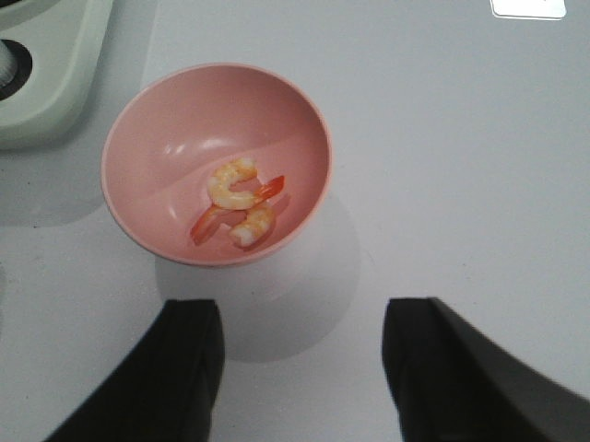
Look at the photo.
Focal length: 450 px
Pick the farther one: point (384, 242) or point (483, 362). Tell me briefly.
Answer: Of point (384, 242) and point (483, 362), the one sitting further away is point (384, 242).
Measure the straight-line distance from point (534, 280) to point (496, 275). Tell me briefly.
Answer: The actual distance between point (534, 280) and point (496, 275) is close to 0.024m.
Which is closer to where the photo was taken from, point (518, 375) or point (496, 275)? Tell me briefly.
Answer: For point (518, 375) versus point (496, 275), closer to the camera is point (518, 375).
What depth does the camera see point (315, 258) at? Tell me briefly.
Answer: Seen from the camera, point (315, 258) lies at a depth of 0.307m.
